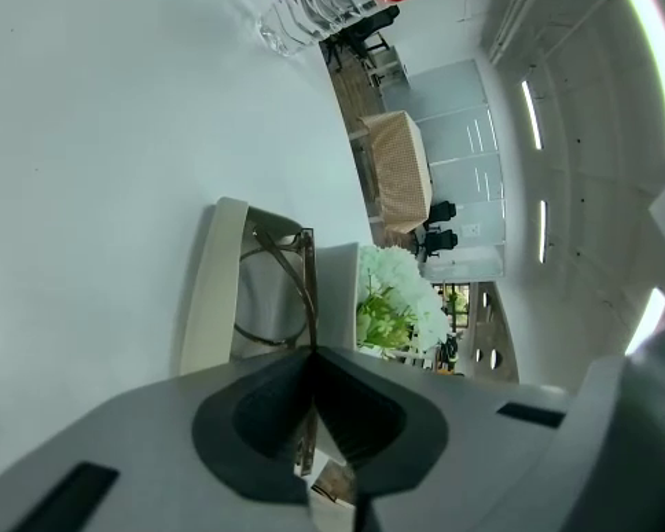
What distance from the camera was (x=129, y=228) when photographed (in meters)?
0.070

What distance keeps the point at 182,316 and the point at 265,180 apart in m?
0.113

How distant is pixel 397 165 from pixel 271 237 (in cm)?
150.1

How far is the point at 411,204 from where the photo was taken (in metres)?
1.446

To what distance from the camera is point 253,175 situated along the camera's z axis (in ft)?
0.450

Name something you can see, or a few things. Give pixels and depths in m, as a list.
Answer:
- case (205, 305): 0.093 m

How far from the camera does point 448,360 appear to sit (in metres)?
2.356

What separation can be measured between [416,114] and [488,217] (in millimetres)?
2613

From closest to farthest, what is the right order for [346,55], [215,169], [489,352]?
[215,169]
[346,55]
[489,352]

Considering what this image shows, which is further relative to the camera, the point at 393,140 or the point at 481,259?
the point at 481,259

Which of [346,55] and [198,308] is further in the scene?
[346,55]

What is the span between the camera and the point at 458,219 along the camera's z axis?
13.748 ft

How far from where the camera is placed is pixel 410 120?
50.31 inches

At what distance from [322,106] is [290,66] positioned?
66 mm

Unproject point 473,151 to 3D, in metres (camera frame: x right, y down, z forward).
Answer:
(2.869, -2.184, 3.420)

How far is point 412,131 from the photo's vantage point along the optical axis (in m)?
1.317

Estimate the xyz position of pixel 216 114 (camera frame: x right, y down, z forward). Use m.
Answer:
(-0.077, -0.102, 0.106)

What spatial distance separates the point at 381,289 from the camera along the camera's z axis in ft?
0.813
